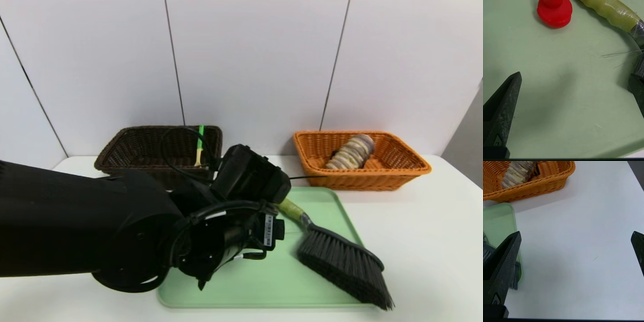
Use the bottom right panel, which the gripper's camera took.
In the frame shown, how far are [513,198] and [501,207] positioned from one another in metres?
0.06

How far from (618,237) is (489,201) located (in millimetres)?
431

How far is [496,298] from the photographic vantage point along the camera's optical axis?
0.244ft

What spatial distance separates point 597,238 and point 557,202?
6.80 inches

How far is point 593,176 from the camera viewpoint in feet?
1.59

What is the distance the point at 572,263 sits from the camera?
39.0 cm

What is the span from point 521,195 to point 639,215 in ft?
1.18

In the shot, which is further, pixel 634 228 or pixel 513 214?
pixel 513 214

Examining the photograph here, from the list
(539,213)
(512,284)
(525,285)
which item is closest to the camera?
(512,284)

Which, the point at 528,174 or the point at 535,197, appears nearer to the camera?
the point at 528,174

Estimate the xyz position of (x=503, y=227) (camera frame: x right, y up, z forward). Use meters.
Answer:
(-0.185, 0.044, 0.447)

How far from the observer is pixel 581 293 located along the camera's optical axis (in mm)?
362

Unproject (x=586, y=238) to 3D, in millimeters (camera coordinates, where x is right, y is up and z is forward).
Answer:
(66, 9, 411)

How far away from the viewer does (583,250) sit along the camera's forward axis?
399 mm

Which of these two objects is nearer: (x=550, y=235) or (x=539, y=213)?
(x=550, y=235)

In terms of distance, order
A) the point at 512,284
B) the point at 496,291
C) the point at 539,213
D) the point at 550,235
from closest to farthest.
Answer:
the point at 496,291 < the point at 512,284 < the point at 550,235 < the point at 539,213

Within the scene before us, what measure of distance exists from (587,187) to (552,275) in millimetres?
298

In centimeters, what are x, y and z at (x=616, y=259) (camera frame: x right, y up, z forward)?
(14.0, -4.8, 38.1)

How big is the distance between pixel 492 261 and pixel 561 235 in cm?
33.9

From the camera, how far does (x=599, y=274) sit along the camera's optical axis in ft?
1.22

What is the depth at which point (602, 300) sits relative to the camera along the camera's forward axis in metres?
0.35

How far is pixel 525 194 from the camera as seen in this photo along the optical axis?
0.45 m

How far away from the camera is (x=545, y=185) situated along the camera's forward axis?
428 millimetres
